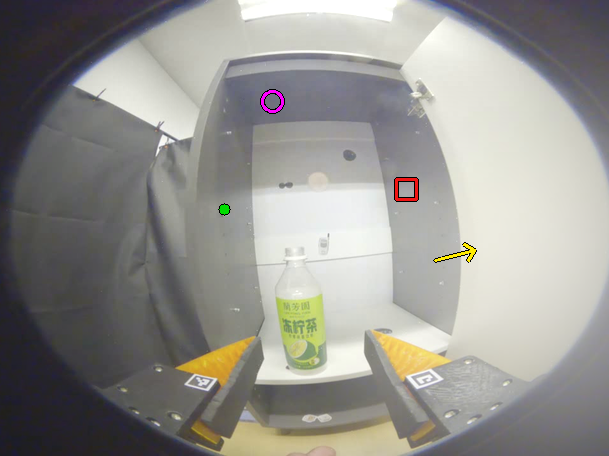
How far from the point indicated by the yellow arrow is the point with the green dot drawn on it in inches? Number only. 15.9
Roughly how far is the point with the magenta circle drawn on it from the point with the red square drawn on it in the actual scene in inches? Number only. 16.5
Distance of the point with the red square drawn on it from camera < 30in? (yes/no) yes
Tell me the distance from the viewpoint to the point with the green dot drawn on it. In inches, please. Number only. 12.5
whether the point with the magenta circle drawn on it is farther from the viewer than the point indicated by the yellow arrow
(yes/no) yes
